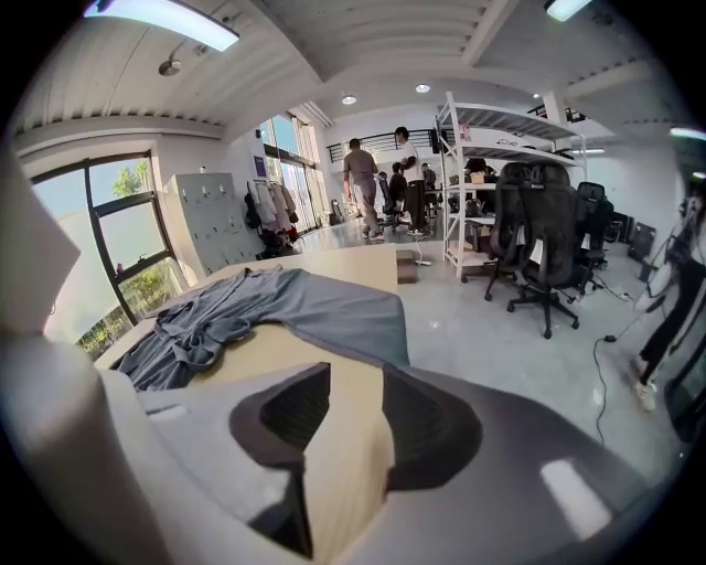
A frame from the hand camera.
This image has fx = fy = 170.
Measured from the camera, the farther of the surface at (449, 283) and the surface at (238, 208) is the surface at (238, 208).
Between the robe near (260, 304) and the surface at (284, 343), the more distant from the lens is the robe near (260, 304).
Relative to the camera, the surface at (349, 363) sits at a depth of 18.8 centimetres.
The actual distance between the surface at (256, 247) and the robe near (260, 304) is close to 312.0 centimetres.
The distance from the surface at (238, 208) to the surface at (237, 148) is 152.6 centimetres.
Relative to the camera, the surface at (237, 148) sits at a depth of 223.7 centimetres.
